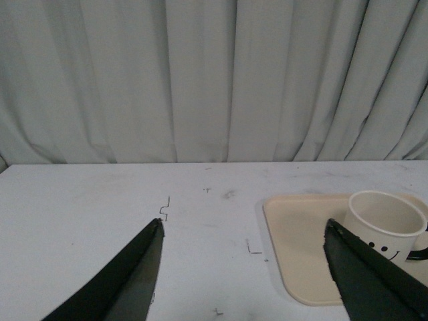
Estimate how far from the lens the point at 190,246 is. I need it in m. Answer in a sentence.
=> Seen from the camera, the point at 190,246 lies at a depth of 0.420 m.
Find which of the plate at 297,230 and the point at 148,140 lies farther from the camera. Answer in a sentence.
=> Ranking the plate at 297,230 and the point at 148,140 by depth, the farther comes out as the point at 148,140.
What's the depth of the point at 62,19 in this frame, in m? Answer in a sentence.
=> In this image, the depth of the point at 62,19 is roughly 0.447 m.
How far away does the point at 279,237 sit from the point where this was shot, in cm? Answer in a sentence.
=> Measured from the camera, the point at 279,237 is 43.4 cm away.
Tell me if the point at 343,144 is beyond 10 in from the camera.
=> yes
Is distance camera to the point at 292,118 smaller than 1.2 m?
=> yes
